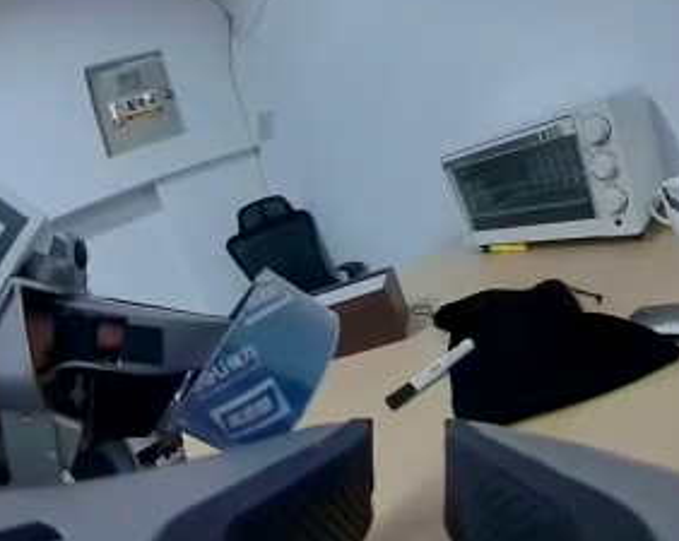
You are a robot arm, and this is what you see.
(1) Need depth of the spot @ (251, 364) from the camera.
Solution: It's about 15.2cm away.
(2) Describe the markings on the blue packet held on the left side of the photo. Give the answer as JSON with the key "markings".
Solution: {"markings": "white printed lettering, including some characters inside a white rectangular outline"}
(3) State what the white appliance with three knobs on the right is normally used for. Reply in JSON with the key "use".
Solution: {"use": "baking, toasting or heating food"}
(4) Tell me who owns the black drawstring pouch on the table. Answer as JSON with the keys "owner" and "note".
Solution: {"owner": null, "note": "The photo can't show who owns the pouch."}
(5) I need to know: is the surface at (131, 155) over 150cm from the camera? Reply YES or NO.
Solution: YES
